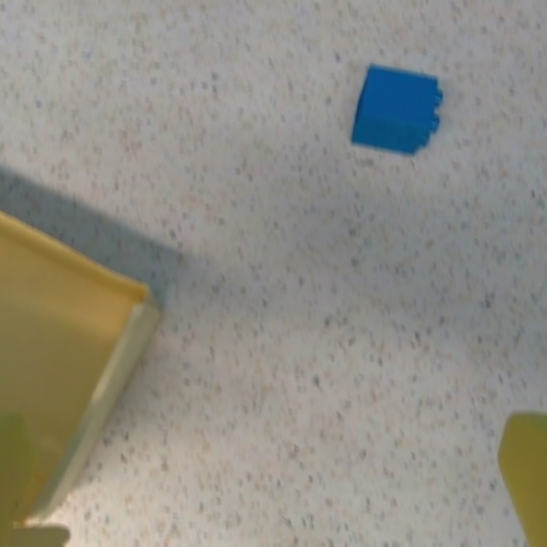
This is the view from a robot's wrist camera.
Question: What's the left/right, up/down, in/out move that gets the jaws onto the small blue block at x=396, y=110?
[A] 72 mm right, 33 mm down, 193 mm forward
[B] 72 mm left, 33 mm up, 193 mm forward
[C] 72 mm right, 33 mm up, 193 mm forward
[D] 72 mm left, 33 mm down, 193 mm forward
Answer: C

